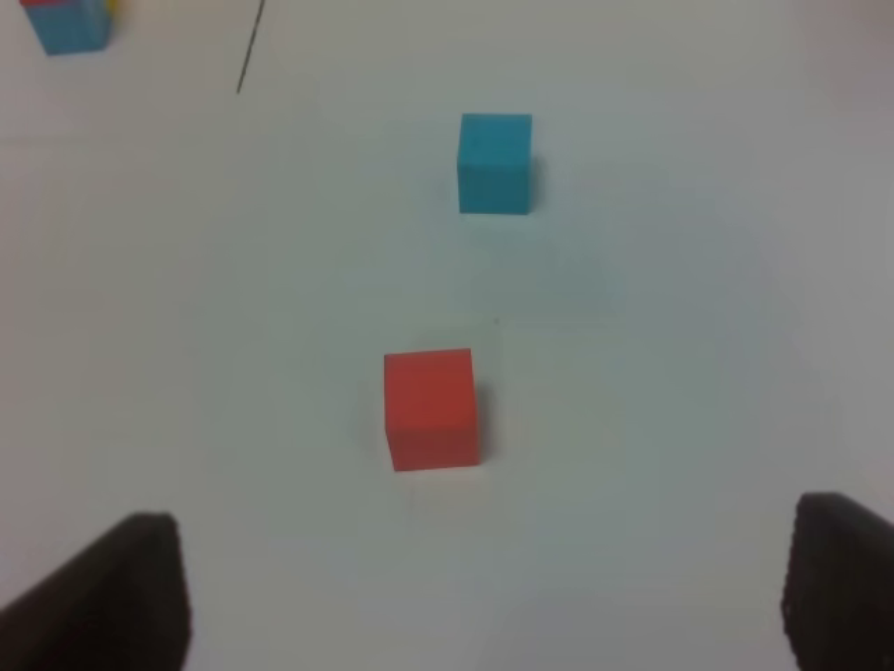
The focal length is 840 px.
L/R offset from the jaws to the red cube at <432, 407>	left 1 cm
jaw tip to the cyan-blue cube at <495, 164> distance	36 cm
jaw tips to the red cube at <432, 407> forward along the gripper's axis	23 cm
